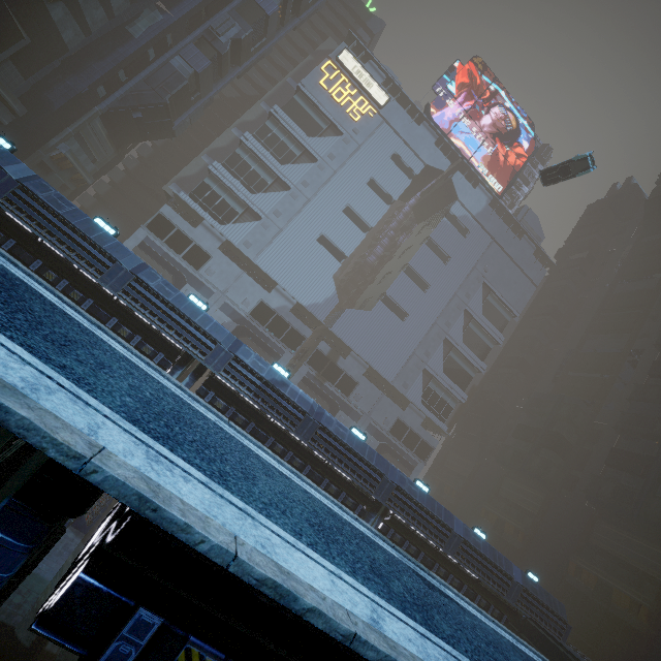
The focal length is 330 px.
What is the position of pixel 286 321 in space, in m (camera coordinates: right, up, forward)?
(-5.83, 1.17, 43.88)

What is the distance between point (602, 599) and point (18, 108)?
68032 millimetres

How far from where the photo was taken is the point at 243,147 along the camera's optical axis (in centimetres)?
4406

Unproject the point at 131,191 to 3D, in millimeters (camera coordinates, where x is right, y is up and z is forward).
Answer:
(-31356, 21909, 52125)

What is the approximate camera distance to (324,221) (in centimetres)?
4638

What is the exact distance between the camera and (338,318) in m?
46.4

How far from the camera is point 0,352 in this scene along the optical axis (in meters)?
2.69

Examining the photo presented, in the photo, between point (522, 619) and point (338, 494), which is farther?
point (522, 619)

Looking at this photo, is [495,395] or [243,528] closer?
[243,528]

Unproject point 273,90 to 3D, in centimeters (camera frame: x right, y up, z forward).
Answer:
(-837, 3506, 4825)

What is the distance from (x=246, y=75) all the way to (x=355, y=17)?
27941 millimetres

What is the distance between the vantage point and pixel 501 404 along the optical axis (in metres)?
53.9

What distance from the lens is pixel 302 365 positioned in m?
44.3

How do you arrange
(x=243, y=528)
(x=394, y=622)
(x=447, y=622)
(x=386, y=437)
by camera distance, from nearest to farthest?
(x=243, y=528) < (x=394, y=622) < (x=447, y=622) < (x=386, y=437)

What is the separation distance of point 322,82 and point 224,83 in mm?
13938

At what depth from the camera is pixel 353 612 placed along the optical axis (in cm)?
316

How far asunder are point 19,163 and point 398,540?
27721 mm

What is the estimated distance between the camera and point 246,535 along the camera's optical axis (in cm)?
298

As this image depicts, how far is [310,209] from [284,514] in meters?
45.9

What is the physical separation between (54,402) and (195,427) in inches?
94.8

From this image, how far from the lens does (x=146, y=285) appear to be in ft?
52.3

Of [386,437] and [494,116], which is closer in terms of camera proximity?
[386,437]

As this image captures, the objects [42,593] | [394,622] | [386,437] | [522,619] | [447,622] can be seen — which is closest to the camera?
[394,622]
